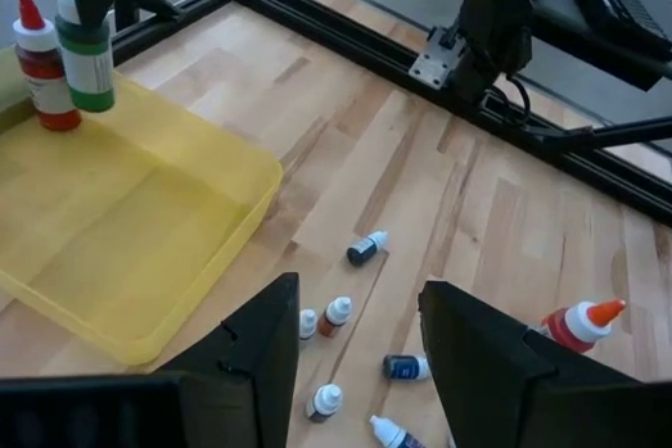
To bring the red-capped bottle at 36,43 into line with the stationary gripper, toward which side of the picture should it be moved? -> right
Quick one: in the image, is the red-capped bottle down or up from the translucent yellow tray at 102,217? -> up
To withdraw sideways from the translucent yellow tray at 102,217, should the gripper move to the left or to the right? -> right
